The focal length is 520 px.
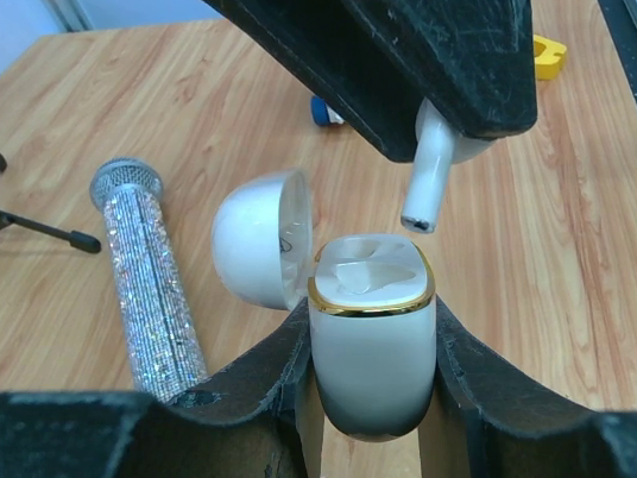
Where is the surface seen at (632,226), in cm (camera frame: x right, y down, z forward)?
(20.7, -0.8, 31.6)

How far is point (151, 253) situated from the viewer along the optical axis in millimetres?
348

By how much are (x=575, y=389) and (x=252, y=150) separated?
32.3cm

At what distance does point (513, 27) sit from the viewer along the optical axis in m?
0.075

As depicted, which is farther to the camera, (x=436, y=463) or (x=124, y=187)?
(x=124, y=187)

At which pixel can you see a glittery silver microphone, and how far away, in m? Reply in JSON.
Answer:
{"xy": [144, 285], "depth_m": 0.329}

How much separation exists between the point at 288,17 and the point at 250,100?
17.61 inches

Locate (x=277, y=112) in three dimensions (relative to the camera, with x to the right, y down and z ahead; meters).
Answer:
(-0.037, -0.120, 0.496)

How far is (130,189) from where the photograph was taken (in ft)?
1.284

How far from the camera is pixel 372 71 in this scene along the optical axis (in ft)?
0.305

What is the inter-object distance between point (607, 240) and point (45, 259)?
41.5cm

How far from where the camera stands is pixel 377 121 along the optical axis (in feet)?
0.308

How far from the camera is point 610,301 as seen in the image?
28.5cm

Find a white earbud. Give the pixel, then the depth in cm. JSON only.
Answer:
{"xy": [427, 176], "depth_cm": 8.0}

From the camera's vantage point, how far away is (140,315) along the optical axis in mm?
315

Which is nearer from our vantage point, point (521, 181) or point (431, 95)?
point (431, 95)

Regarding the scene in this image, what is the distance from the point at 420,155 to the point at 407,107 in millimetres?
18

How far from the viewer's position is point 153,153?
49.3 cm

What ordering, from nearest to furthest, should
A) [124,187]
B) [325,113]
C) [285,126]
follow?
[124,187]
[325,113]
[285,126]
